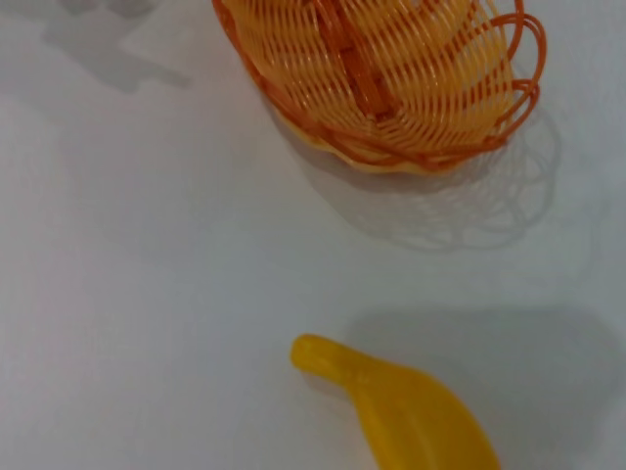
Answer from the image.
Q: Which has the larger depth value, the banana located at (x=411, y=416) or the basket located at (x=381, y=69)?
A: basket
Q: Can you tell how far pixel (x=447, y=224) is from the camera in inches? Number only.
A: 9.6
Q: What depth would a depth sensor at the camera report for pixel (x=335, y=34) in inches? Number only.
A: 11.0
